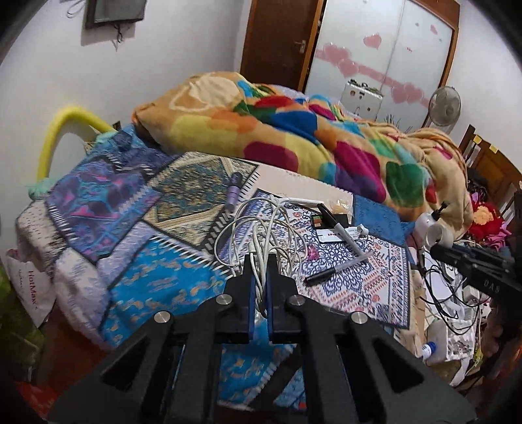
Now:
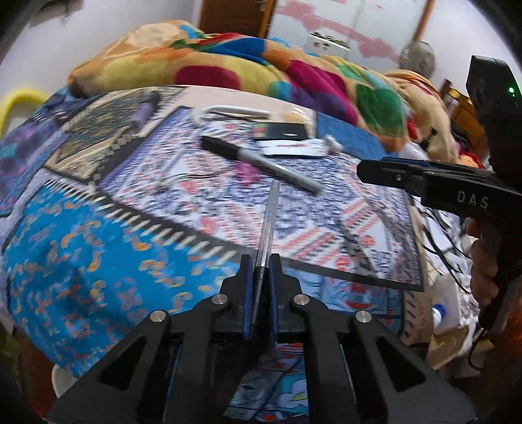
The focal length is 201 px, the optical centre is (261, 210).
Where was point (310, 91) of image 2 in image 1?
[350, 172]
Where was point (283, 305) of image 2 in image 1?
on the gripper
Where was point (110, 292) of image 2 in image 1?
hidden
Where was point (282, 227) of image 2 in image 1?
[328, 290]
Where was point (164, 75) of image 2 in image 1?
[234, 146]
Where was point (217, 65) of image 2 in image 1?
[281, 144]
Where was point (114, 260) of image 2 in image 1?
hidden
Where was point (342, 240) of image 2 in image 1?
[360, 297]
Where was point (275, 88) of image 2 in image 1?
[324, 169]
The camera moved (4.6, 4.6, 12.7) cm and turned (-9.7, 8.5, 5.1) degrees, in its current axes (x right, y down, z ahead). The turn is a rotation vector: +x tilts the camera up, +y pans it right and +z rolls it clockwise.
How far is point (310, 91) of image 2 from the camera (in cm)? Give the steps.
Match in image 1: (350, 172)
Lens distortion: too large to triangulate
Depth ~ 34.1 cm
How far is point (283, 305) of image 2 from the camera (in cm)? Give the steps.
Match in image 1: it moves with the camera, so can't triangulate
Depth ~ 7.7 cm
